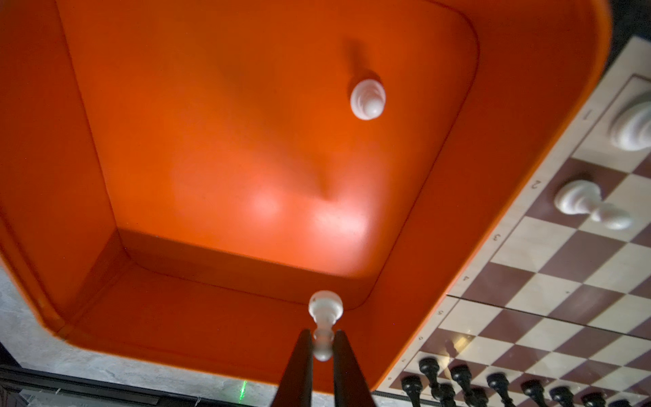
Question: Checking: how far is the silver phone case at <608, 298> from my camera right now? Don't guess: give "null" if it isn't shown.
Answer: null

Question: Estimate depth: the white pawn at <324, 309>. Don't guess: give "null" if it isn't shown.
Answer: 0.104 metres

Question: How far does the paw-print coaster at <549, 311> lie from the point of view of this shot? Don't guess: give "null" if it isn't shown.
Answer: null

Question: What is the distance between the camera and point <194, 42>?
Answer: 0.101 metres

